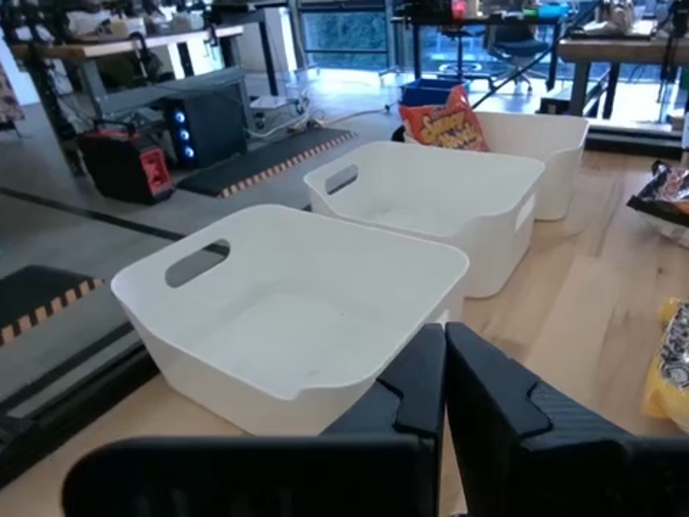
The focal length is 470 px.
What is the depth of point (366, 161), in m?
0.51
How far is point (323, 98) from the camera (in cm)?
446.2
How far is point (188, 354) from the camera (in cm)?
25.6
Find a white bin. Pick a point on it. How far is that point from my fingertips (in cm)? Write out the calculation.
Where the fingertips would meet: pixel (442, 345), depth ≈ 11.0 cm
White bin: pixel (274, 336), depth ≈ 34.8 cm
Ahead = object depth − fingertip depth = 34.8 − 11.0 = 23.8 cm
Right of the fingertips ≈ -10.3 cm
Down from the fingertips ≈ 3.5 cm
Total distance = √(ahead² + right² + down²) = √(23.8² + (-10.3)² + 3.5²) = 26.2 cm
